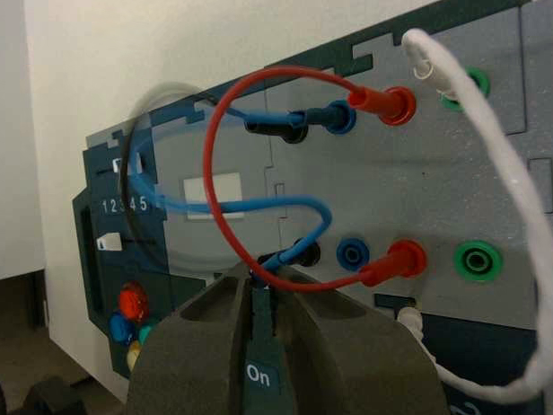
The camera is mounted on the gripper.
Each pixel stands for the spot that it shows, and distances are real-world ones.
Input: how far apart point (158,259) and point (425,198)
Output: 18.2 cm.
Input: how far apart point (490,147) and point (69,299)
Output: 64.4 cm.
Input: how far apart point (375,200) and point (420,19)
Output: 6.6 cm.
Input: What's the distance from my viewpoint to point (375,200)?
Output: 15.5 cm.
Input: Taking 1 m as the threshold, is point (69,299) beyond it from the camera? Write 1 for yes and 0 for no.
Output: 0
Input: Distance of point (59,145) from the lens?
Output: 55.2 cm.
